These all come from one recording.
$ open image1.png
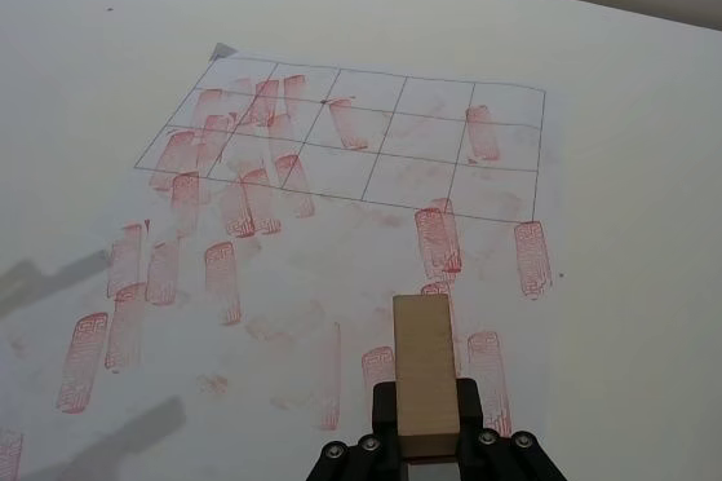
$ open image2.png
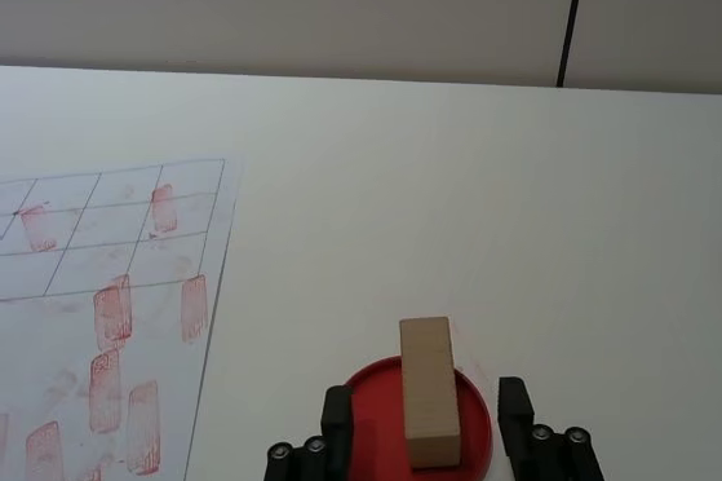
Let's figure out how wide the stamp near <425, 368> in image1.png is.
1.9 centimeters
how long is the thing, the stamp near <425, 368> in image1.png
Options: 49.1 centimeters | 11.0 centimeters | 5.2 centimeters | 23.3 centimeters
5.2 centimeters
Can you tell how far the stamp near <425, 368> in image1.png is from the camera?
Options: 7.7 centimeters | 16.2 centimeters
16.2 centimeters
